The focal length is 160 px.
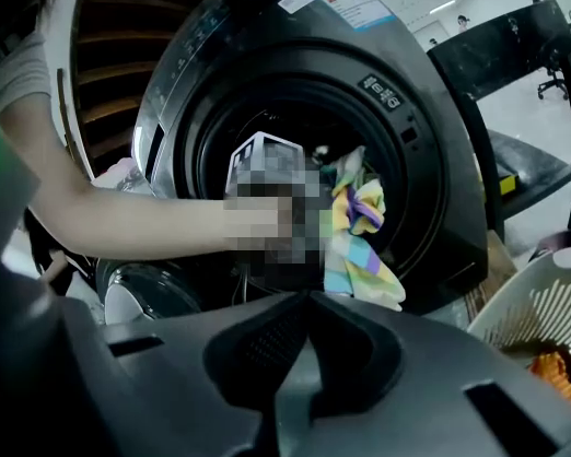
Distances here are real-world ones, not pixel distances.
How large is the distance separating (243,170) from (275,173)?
40mm

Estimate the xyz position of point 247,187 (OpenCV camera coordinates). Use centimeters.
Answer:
(-4.8, -5.0, 20.2)

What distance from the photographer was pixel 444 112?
11.6cm

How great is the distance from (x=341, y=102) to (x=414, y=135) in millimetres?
105

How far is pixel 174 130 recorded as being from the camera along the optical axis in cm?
24.2

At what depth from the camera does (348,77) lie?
5.48 inches

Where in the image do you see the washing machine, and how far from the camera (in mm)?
(431,136), 139 mm

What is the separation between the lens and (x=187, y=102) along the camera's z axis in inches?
8.10

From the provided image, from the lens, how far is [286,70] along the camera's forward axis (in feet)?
0.511

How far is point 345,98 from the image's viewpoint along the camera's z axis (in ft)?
0.518

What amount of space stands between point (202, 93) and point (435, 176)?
371mm

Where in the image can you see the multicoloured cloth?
[358,230]

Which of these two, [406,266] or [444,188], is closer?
[444,188]

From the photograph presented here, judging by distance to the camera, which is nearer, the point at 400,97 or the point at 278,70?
the point at 400,97

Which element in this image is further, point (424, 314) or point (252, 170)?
point (424, 314)

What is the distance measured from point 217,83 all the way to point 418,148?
0.302 m

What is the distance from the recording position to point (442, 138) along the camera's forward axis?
0.134 m

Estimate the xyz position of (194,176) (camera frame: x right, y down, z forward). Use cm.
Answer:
(-18.0, -9.6, 29.7)

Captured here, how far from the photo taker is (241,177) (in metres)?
0.192
